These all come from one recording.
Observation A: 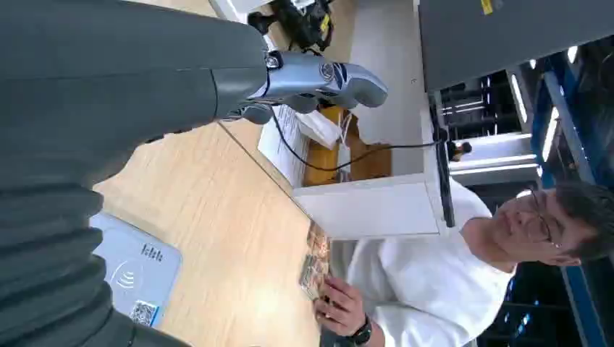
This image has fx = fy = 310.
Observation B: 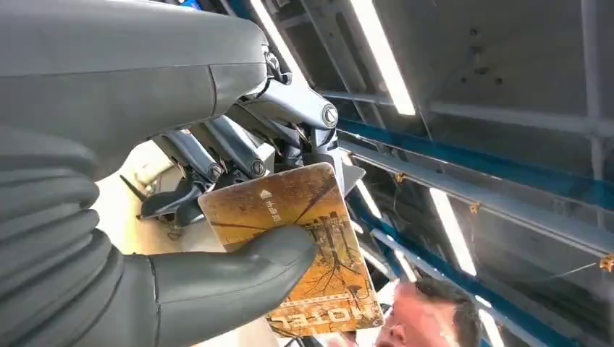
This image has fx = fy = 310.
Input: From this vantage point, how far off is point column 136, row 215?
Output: 996 mm.
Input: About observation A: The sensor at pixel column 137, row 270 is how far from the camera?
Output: 262 mm.
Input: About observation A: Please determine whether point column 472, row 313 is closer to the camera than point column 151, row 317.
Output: No.
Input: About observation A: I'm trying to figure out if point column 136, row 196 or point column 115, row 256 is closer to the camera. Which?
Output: Point column 115, row 256.
